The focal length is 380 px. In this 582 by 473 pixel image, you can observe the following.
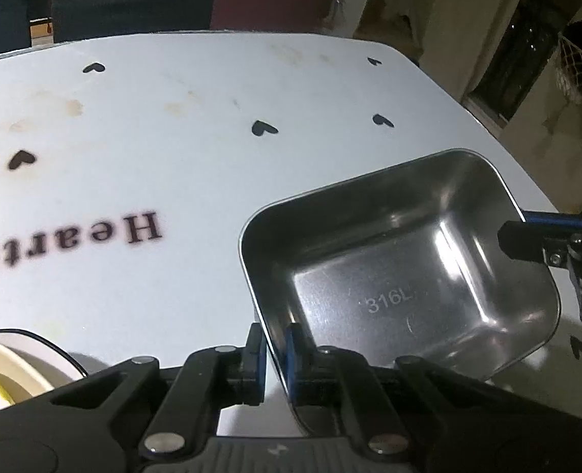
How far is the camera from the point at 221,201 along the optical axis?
29.7cm

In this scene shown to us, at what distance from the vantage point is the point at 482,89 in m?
2.375

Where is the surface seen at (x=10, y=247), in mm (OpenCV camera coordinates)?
(-202, 7, 220)

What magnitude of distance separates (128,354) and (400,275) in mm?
166

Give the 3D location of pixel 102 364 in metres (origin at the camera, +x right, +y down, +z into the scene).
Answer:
(-0.110, 0.075, 0.195)

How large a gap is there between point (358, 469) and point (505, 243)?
16.4 cm

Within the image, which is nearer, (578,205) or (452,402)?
(452,402)

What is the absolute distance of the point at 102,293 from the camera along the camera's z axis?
223 mm

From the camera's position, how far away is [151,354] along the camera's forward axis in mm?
209

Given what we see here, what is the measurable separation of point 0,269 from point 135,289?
0.105 metres

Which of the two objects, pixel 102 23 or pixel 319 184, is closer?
pixel 319 184

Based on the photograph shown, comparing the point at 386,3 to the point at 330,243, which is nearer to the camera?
the point at 330,243

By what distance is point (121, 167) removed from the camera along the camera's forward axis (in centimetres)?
29.5

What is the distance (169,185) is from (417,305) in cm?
20.8

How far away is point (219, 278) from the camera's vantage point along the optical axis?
25.2 centimetres

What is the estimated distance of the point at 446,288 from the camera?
0.212m

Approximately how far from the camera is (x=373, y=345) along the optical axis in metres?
0.203
